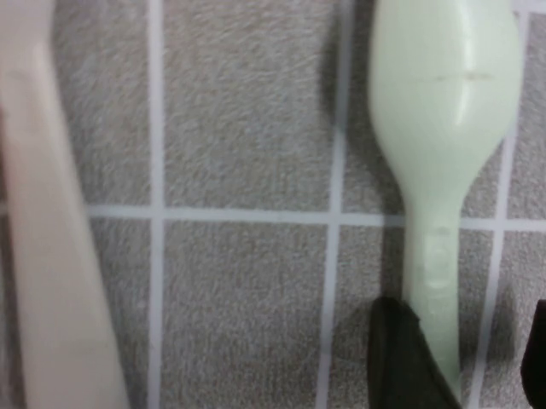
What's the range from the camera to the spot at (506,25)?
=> 99 mm
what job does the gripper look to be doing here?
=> picking up a spoon
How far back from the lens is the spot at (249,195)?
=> 113 mm
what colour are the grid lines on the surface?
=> The grid lines are white.
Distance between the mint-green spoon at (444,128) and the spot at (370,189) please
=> 22 mm
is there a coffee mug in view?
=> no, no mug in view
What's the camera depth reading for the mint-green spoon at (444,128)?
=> 100 mm
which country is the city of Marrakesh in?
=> Marrakesh is in Morocco.
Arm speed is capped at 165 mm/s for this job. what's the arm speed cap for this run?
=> 165 mm/s
